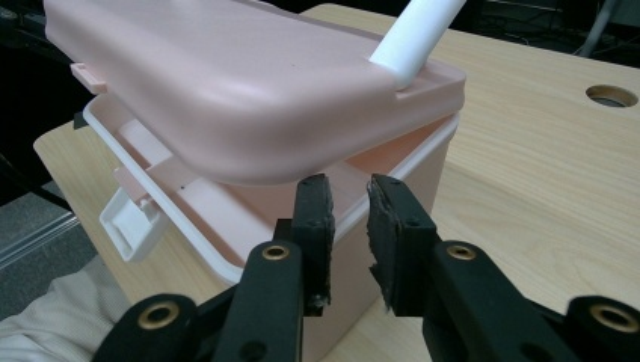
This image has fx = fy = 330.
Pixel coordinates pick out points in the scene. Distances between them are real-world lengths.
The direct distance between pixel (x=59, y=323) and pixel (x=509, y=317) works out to 39.1 cm.
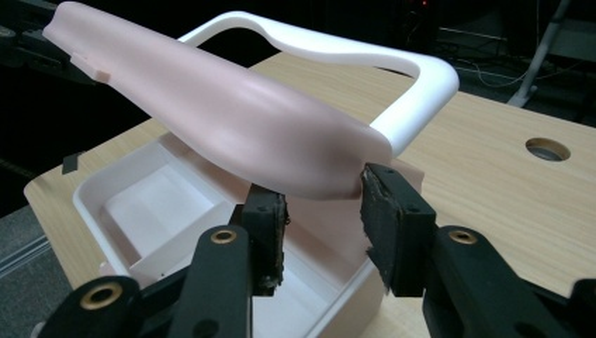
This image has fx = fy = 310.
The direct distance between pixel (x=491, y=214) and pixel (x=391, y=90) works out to 28.6 cm.
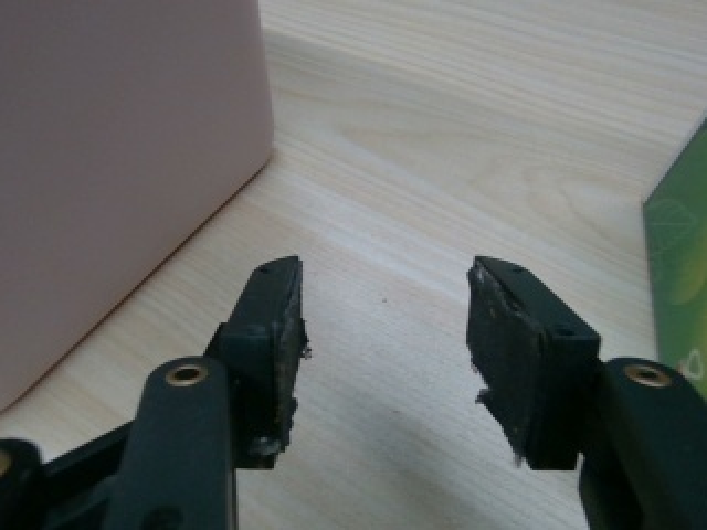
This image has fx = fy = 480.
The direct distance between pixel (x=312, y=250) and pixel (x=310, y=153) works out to 4.9 cm.
